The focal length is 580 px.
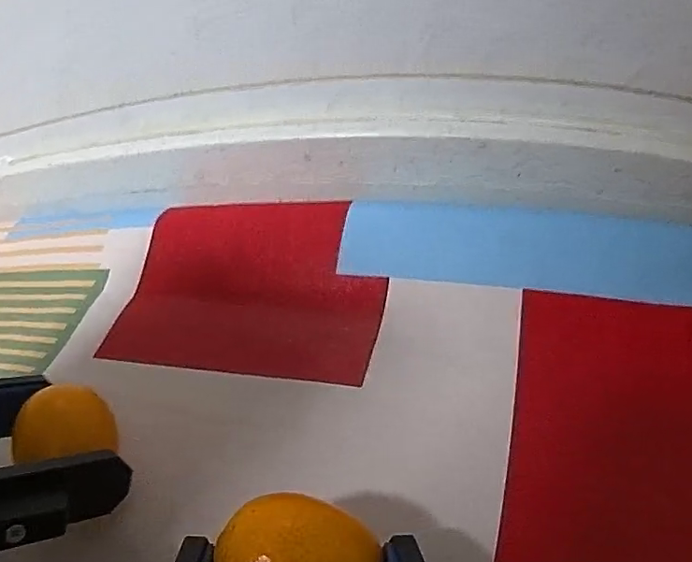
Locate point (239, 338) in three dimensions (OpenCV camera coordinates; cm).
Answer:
(-3.7, 2.0, 19.8)

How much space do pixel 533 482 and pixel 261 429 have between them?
0.081m

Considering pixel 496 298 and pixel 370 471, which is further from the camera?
pixel 496 298

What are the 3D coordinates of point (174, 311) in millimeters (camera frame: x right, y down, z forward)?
(-65, 11, 214)

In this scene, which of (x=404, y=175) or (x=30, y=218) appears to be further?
(x=30, y=218)

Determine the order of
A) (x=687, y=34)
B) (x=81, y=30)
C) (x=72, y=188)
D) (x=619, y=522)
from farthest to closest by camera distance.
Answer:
(x=72, y=188) > (x=81, y=30) > (x=687, y=34) > (x=619, y=522)

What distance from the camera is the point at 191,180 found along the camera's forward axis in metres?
0.253

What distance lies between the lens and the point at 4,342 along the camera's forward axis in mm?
221

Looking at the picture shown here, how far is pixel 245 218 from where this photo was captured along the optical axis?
23.8 centimetres

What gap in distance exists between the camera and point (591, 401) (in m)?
0.156

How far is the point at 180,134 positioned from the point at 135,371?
0.382 feet

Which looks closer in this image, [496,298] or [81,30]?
[496,298]

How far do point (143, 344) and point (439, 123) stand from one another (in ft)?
0.457

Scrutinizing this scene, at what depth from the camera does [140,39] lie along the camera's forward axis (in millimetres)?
231

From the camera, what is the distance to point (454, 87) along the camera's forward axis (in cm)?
21.4

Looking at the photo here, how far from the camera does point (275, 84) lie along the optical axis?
234 millimetres

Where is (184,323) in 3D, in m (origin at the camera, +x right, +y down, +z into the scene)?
(-0.060, 0.015, 0.208)

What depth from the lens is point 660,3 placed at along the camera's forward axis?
16.9 centimetres

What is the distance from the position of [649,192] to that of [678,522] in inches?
4.91

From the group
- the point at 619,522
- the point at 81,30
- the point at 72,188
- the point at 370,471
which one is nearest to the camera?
the point at 619,522

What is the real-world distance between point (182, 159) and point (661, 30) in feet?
0.669

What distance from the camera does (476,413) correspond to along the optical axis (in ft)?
0.527

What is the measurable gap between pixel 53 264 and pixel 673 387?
0.263 meters
